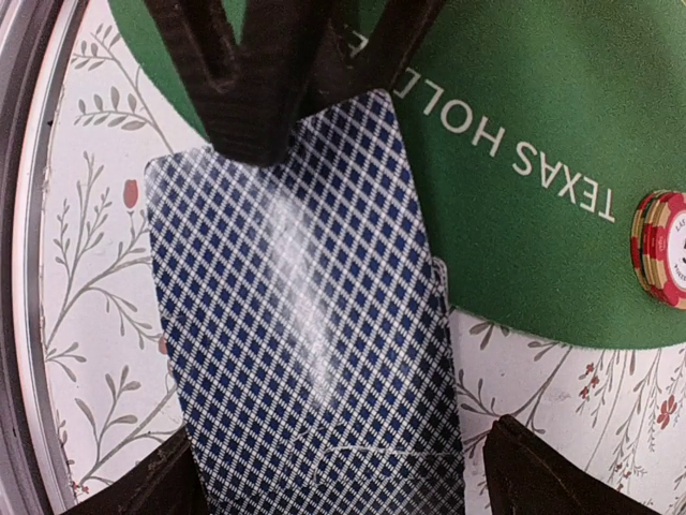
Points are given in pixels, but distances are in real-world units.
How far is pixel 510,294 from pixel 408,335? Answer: 43 mm
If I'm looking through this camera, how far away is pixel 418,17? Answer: 68 mm
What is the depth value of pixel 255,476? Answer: 70 mm
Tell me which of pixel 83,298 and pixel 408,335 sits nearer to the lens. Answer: Pixel 408,335
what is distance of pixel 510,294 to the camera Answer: 96 mm
